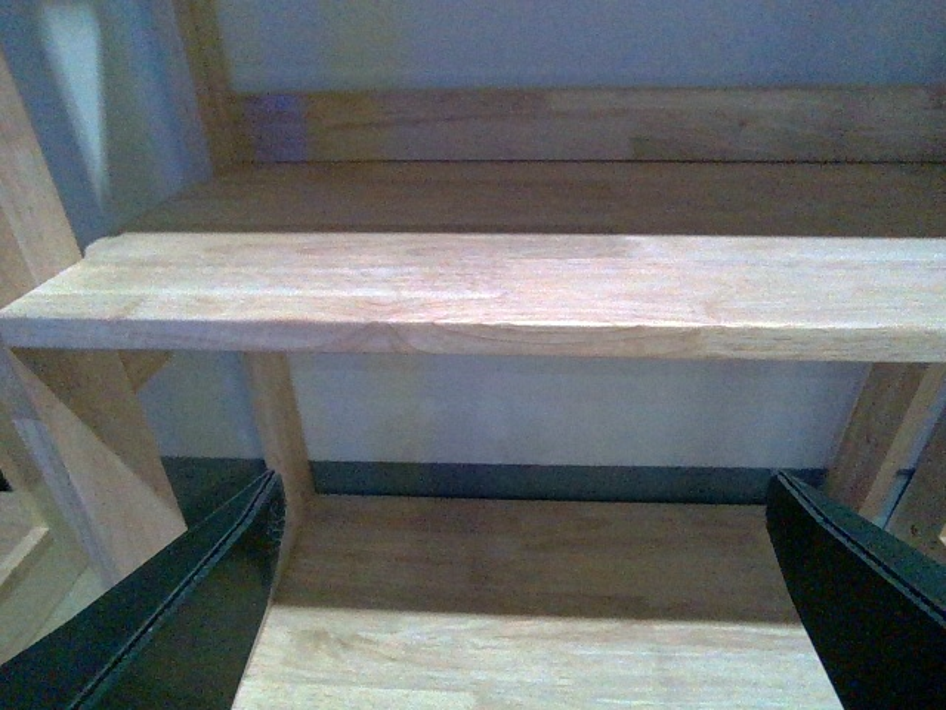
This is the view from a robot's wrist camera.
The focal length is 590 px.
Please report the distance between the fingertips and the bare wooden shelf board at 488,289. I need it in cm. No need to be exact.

Roughly 18 centimeters.

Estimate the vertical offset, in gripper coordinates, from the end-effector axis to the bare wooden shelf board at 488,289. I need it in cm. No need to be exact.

Down by 4 centimeters.

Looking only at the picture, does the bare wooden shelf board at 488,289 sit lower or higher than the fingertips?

Higher.

